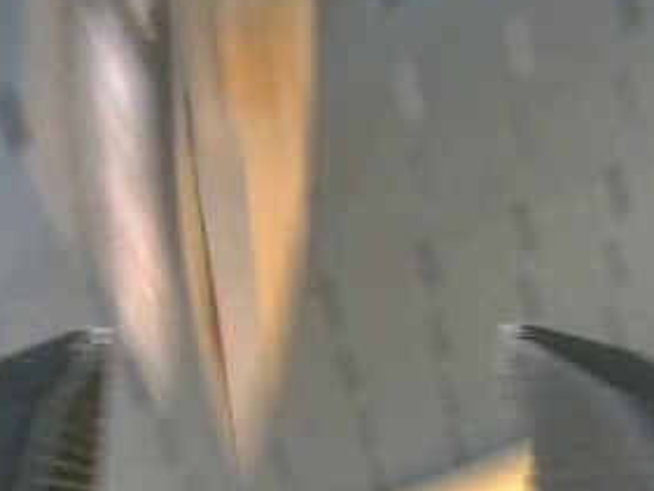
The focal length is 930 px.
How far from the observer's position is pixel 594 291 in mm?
223

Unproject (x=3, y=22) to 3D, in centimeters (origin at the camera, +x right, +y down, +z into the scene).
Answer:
(-4.9, -3.4, 13.7)

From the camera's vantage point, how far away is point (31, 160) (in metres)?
0.152

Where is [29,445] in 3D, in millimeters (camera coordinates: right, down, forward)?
(-25, 17, 75)

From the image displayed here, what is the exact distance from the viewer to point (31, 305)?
0.170 meters

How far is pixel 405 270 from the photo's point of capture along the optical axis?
0.198m

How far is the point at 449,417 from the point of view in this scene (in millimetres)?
235

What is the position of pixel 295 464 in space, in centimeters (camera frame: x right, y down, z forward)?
(-0.8, 5.4, 22.8)

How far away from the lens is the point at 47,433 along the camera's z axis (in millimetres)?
77

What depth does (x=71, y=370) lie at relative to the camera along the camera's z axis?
8.8 centimetres

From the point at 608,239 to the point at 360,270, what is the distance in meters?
0.059

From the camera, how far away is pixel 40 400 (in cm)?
8.2

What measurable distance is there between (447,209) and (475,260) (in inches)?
0.70

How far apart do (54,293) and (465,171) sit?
0.083m

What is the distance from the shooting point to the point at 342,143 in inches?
6.76
